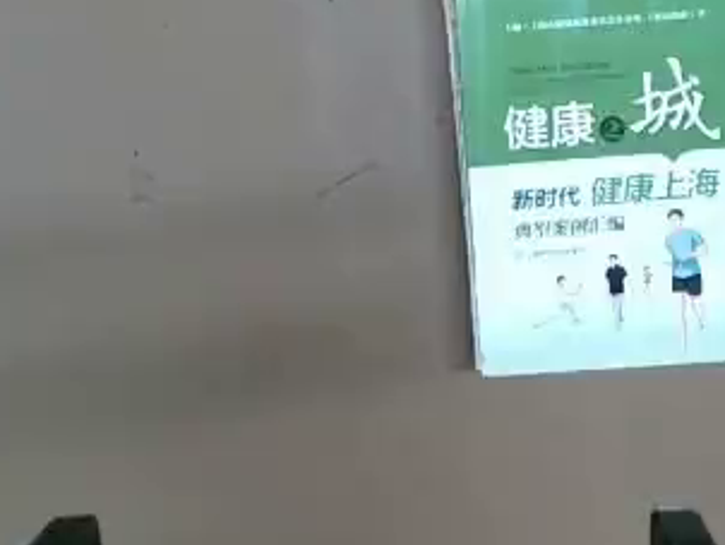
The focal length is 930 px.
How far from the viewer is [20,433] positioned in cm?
63.5

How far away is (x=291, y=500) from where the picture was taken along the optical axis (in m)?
0.63

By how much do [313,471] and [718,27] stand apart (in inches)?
14.82

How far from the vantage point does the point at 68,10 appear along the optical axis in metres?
0.58

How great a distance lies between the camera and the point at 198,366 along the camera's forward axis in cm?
61.7

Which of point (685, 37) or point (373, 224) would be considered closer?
point (685, 37)

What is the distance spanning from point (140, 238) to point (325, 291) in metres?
0.12

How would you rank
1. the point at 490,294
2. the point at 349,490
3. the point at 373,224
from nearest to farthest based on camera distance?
the point at 490,294
the point at 373,224
the point at 349,490

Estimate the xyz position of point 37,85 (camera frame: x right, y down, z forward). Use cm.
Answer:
(-20.2, -11.8, 58.8)

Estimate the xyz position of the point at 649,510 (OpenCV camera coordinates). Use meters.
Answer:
(0.190, 0.157, 0.615)

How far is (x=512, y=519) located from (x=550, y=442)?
5.8 centimetres

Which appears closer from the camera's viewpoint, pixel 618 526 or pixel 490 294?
pixel 490 294

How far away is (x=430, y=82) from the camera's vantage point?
22.38 inches

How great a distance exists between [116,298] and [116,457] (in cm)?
10.6

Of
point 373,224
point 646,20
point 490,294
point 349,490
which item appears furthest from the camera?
point 349,490

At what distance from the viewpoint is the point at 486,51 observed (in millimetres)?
522

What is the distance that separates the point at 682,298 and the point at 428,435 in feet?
0.61

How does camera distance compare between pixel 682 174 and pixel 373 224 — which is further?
pixel 373 224

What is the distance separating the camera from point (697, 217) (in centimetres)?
53.3

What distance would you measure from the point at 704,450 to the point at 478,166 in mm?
247

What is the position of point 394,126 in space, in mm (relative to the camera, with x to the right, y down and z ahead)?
(21, -92, 576)

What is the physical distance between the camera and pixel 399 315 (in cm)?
60.0

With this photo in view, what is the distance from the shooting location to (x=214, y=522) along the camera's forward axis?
0.64 meters
